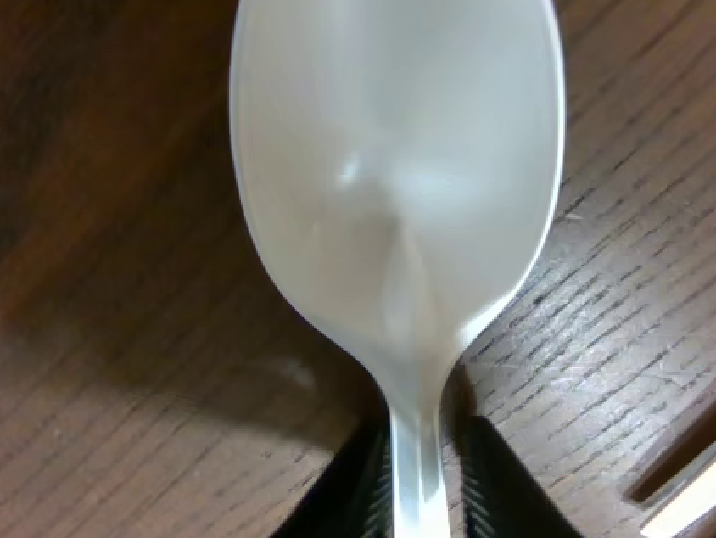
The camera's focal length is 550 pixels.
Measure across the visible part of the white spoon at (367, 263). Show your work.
True span ≈ 3.8 cm
Endpoints: (263, 263), (531, 263)
Span in pixels = 531 - 263 = 268 px
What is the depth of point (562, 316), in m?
0.089
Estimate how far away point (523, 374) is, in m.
0.094
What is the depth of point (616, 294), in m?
0.089
